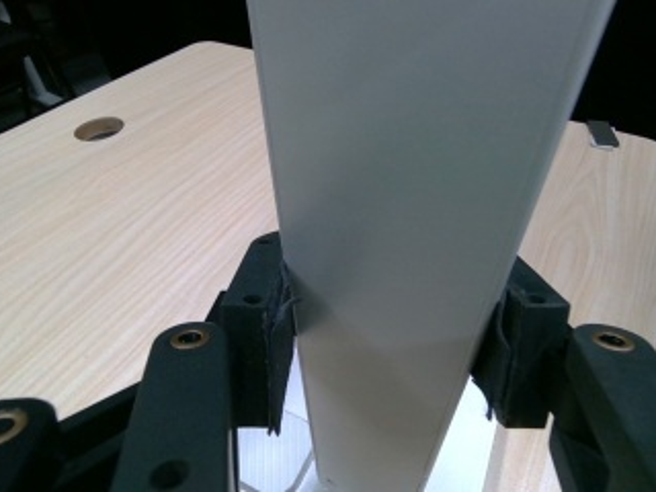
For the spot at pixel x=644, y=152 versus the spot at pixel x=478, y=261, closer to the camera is the spot at pixel x=478, y=261.
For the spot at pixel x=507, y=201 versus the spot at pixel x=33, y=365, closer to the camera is the spot at pixel x=507, y=201.
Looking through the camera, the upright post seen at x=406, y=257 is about 73 mm away.
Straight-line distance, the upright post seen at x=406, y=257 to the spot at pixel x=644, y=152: 440 mm.
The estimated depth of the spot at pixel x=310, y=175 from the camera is 70 mm.
